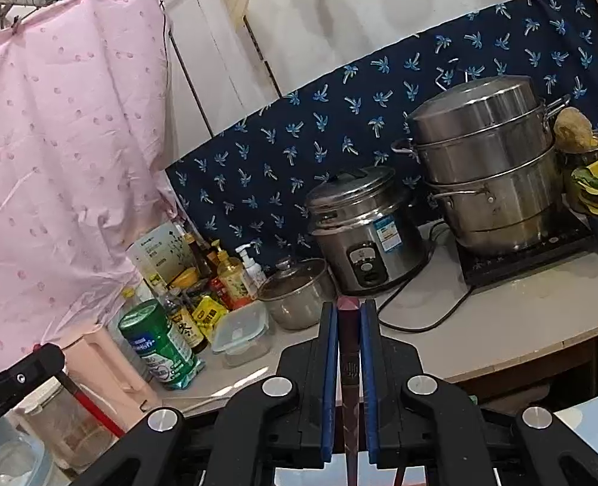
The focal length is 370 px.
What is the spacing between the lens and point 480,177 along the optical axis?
1.932 feet

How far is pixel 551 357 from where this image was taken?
56.3 cm

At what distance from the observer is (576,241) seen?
22.24 inches

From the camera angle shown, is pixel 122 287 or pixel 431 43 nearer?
pixel 431 43

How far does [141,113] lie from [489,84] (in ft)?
3.313

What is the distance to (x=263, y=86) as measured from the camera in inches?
43.80

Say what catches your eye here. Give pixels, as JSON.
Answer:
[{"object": "dark chopstick", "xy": [351, 419]}]

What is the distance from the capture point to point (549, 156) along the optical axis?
559mm

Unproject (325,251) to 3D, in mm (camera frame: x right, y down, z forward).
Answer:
(63, 20, 868)

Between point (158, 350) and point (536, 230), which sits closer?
point (536, 230)

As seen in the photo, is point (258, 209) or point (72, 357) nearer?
point (72, 357)

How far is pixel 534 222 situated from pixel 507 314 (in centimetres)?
18.7

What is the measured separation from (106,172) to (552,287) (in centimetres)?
114.0

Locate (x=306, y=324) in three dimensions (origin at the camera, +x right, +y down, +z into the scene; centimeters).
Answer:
(1.4, 19.2, 86.5)

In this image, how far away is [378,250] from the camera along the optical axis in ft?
2.614

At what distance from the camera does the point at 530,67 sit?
766 millimetres

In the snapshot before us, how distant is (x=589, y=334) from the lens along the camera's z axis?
417 millimetres

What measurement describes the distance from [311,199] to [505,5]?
0.734 meters
